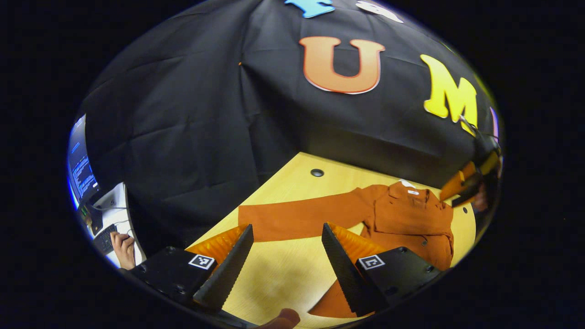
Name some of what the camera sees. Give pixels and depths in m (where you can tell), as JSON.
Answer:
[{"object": "monitor", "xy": [82, 164]}, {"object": "shirt", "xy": [411, 219]}, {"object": "pale wood table", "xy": [293, 192], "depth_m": 0.433}, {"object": "keyboard", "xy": [105, 239]}]

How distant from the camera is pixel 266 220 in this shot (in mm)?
324

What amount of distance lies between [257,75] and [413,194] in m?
0.823

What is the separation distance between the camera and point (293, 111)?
0.536 m

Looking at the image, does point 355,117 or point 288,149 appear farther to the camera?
point 288,149

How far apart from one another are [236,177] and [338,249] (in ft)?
2.022

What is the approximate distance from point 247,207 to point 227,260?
0.284 m

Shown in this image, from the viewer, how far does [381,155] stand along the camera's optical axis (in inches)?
19.28

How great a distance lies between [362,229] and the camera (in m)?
0.309

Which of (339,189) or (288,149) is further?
(288,149)

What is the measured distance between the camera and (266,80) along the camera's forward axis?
0.471 metres

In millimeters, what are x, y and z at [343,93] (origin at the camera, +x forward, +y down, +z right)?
(412, -291, 177)

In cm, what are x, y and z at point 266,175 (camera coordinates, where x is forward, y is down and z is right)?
(76.7, 3.8, -12.8)

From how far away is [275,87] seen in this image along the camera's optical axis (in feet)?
1.593

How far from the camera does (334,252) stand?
0.331 feet

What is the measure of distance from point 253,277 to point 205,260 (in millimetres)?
207

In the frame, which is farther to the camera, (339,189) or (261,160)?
(261,160)

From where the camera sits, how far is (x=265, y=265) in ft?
0.724
